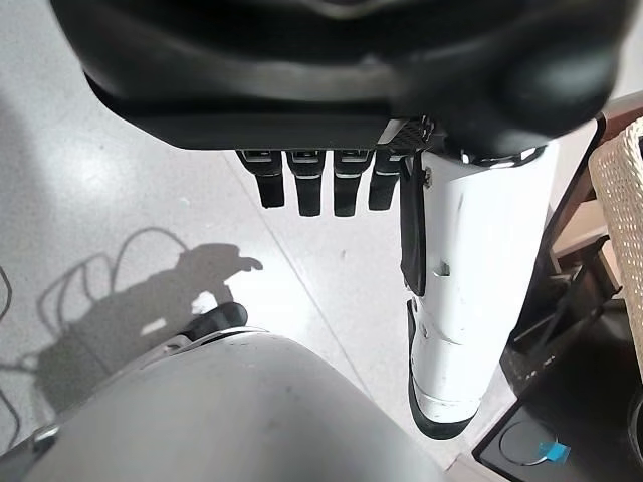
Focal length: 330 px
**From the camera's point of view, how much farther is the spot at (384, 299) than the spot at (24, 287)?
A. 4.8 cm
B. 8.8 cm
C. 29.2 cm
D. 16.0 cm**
D.

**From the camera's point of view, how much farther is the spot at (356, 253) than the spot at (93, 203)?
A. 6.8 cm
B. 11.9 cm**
B.

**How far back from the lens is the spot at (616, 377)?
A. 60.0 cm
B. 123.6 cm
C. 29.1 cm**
A.

